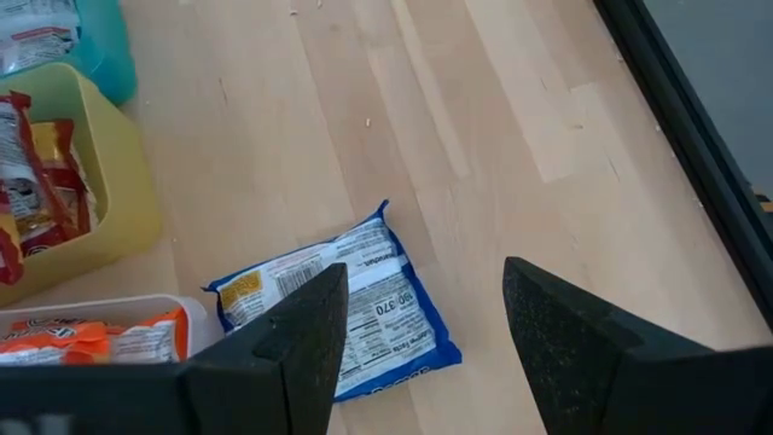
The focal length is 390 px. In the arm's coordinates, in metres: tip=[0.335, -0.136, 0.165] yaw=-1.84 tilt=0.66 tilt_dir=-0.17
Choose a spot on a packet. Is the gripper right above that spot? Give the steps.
Packet: pixel (399, 346)
Where the gripper would land: (420, 312)
Error right in the picture ≈ -0.014 m
Error up in the picture ≈ -0.020 m
Picture right, in the arm's axes = (cos(yaw), sin(yaw)) = (cos(-1.84), sin(-1.84)) = (-0.266, -0.964)
Picture up, in the arm's axes = (-sin(yaw), cos(yaw)) = (0.964, -0.266)
Move = error right × picture right + error up × picture up = -0.014 × (-0.266, -0.964) + (-0.020) × (0.964, -0.266) = (-0.016, 0.019) m
Target = tip + move = (0.335, -0.136) + (-0.016, 0.019) = (0.319, -0.117) m
Length of the move = √((-0.016)² + 0.019²) = 0.025 m
Lined up (within 0.02 m)? 0.025 ≥ 0.02, so no
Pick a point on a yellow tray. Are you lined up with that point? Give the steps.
Yellow tray: pixel (65, 96)
Where the gripper would land: (420, 312)
Error right in the picture ≈ -0.247 m
Error up in the picture ≈ 0.148 m
Picture right, in the arm's axes = (cos(yaw), sin(yaw)) = (cos(-1.84), sin(-1.84)) = (-0.266, -0.964)
Picture up, in the arm's axes = (-sin(yaw), cos(yaw)) = (0.964, -0.266)
Move = error right × picture right + error up × picture up = -0.247 × (-0.266, -0.964) + 0.148 × (0.964, -0.266) = (0.208, 0.199) m
Target = tip + move = (0.335, -0.136) + (0.208, 0.199) = (0.543, 0.063) m
Length of the move = √(0.208² + 0.199²) = 0.288 m
Lined up (within 0.02 m)? 0.288 ≥ 0.02, so no
